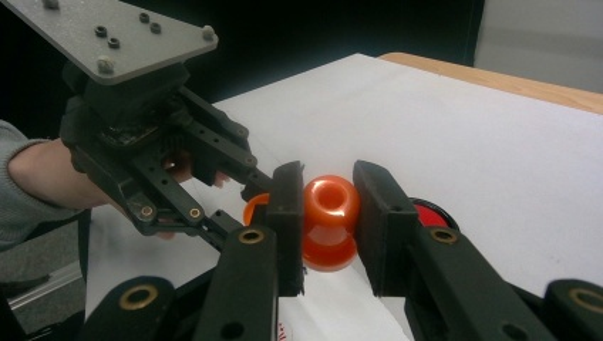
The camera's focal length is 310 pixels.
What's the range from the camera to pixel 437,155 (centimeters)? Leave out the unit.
31.0
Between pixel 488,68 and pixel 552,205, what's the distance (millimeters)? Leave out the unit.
1593
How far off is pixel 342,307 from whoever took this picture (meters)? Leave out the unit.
0.197
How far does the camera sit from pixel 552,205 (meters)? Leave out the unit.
0.235
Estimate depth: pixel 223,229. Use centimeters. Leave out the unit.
15.4
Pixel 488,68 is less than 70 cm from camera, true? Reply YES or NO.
NO
